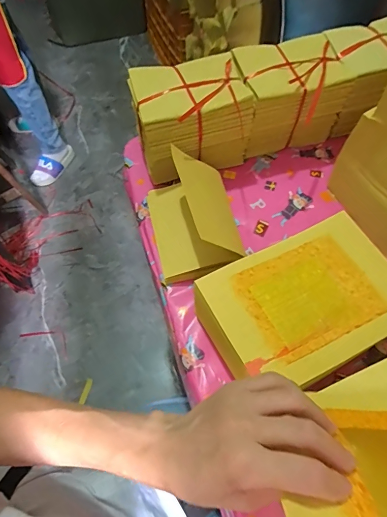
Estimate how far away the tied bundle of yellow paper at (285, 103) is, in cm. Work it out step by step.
Edge pixels: (322, 33), (245, 158)
Real span: about 24.5 cm
Apparent span = sqrt((322 - 245)^2 + (158 - 33)^2) = 147 px
Focal length: about 360 px
Distance from the camera = focal length * real span / apparent span = 360 * 24.5 / 147 = 60.0 cm
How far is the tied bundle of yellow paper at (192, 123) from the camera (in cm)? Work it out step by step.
Edge pixels: (137, 128), (254, 102)
Real span: about 19.3 cm
Apparent span = sqrt((254 - 137)^2 + (128 - 102)^2) = 120 px
Distance from the camera = focal length * real span / apparent span = 360 * 19.3 / 120 = 57.9 cm
